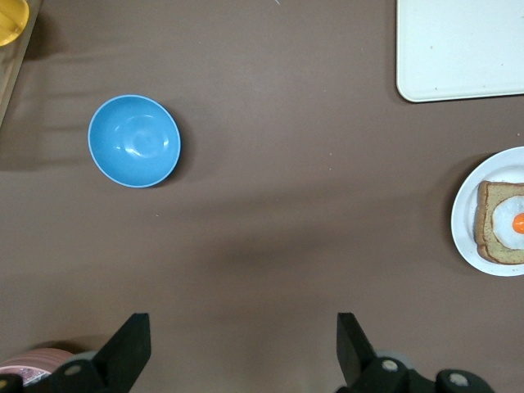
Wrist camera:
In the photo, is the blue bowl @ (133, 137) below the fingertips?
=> no
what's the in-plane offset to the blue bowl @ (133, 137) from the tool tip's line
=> left: 0.198 metres; up: 0.132 metres
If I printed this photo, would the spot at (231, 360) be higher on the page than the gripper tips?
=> no
